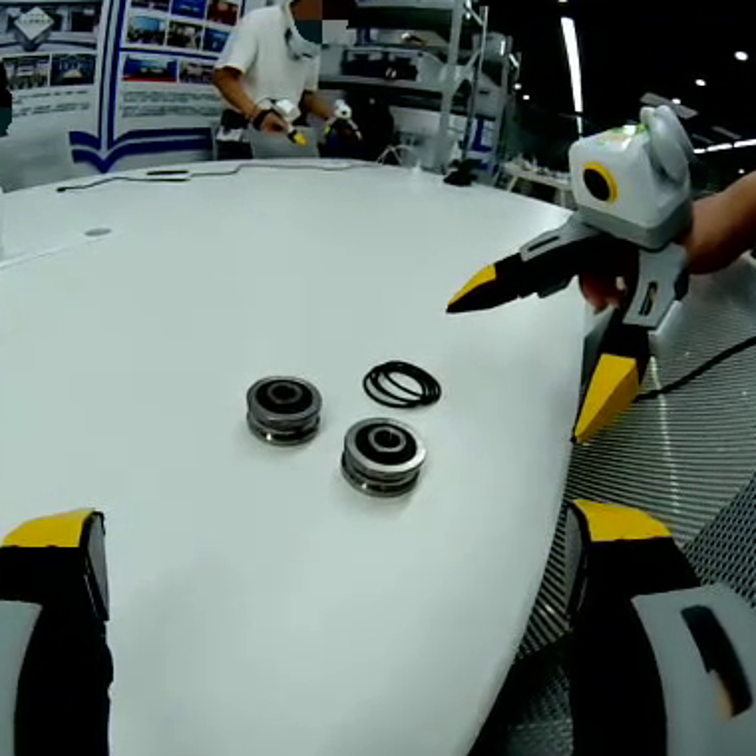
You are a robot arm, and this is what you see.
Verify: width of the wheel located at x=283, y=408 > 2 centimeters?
yes
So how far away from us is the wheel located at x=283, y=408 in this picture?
around 22.3 centimeters
